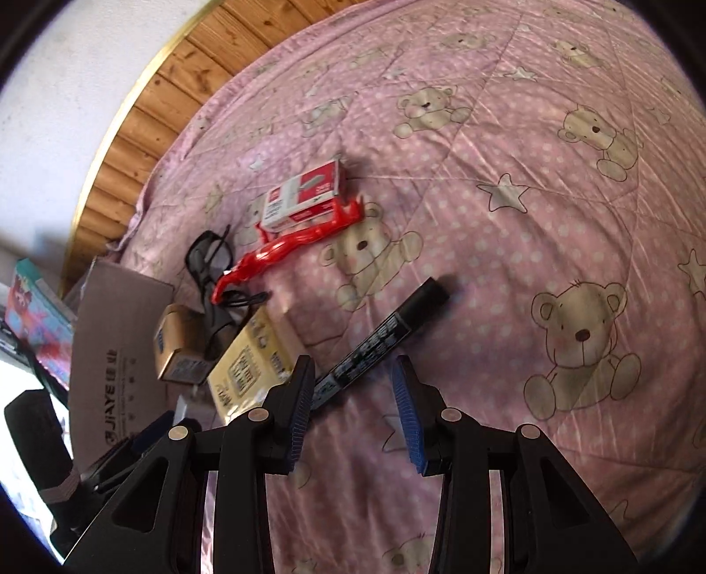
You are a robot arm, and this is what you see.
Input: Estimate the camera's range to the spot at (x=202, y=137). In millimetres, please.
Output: 453
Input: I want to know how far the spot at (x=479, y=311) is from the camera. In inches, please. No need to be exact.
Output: 5
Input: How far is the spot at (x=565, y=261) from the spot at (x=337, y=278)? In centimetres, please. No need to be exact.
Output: 13
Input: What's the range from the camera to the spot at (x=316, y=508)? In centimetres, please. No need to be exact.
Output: 12
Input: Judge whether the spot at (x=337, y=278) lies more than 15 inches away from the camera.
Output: no
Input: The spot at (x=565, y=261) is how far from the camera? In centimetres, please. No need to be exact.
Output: 10
